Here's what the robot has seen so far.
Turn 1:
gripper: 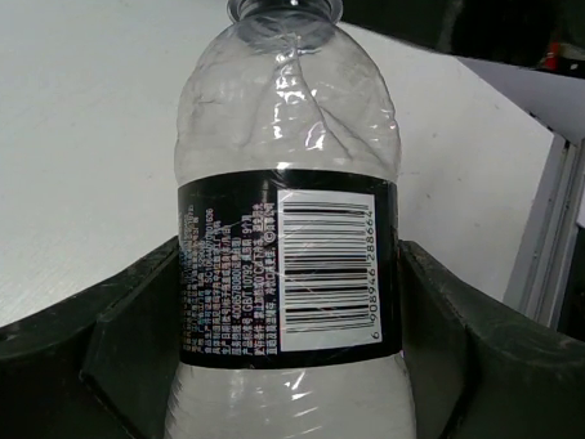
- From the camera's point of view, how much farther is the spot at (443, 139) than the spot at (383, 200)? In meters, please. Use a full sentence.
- Measured from the camera, the spot at (443, 139) sits behind the spot at (383, 200) by 0.400m.
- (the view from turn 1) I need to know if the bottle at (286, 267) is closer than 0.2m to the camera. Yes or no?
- yes
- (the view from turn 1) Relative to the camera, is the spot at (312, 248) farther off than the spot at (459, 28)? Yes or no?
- no
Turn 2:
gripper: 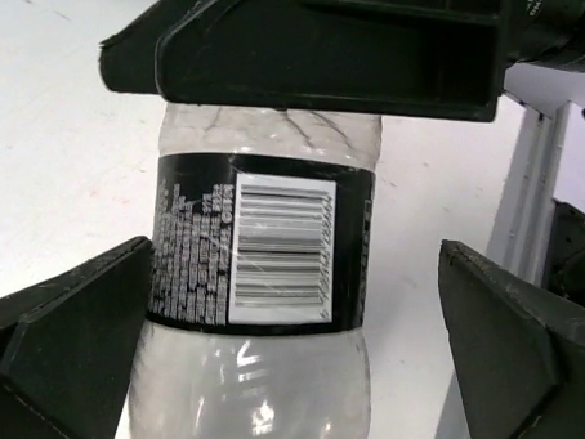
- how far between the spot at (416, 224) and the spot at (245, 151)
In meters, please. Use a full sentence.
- The distance of the spot at (416, 224) from the spot at (245, 151) is about 0.358m.
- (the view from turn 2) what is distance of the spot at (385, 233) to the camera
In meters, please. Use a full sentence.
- The spot at (385, 233) sits 0.432m from the camera.
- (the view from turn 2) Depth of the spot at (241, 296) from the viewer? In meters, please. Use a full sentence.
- Relative to the camera, the spot at (241, 296) sits at a depth of 0.113m.
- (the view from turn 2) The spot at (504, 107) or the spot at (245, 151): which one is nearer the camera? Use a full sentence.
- Between the spot at (504, 107) and the spot at (245, 151), the lens is nearest to the spot at (245, 151).
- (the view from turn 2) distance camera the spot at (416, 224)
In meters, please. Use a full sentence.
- The distance between the lens and the spot at (416, 224) is 0.447m.
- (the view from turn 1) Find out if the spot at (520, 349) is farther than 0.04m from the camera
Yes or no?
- yes
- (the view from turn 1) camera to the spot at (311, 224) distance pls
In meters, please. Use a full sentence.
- The range from the camera to the spot at (311, 224) is 0.113m.
